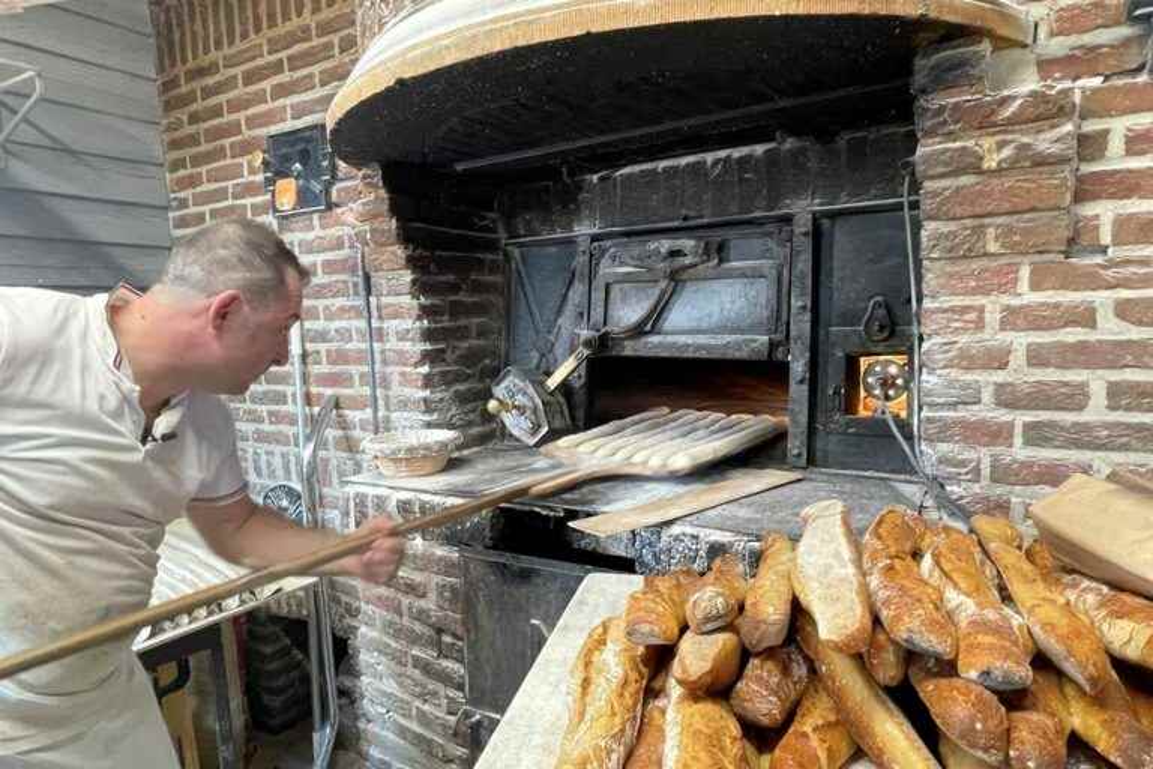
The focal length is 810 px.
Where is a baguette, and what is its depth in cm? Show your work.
Location: (978, 616)
Opposite edges: (942, 535), (1011, 690)
Apparent size = sqrt((1011 - 942)^2 + (690 - 535)^2) = 170 px
Real size: about 18.4 cm
Distance from the camera = focal length * real size / apparent size = 810 * 18.4 / 170 = 87.7 cm
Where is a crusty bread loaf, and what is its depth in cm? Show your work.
Location: (832, 579)
Opposite edges: (817, 502), (848, 654)
Apparent size = sqrt((848 - 817)^2 + (654 - 502)^2) = 155 px
Real size: about 18.2 cm
Distance from the camera = focal length * real size / apparent size = 810 * 18.2 / 155 = 95.1 cm
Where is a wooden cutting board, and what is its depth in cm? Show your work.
Location: (683, 503)
Opposite edges: (569, 524), (797, 473)
Apparent size = sqrt((797 - 569)^2 + (524 - 473)^2) = 234 px
Real size: about 43.6 cm
Distance from the camera = focal length * real size / apparent size = 810 * 43.6 / 234 = 150.9 cm
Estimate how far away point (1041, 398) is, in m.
1.325
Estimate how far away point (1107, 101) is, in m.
1.254
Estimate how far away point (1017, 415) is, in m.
1.344
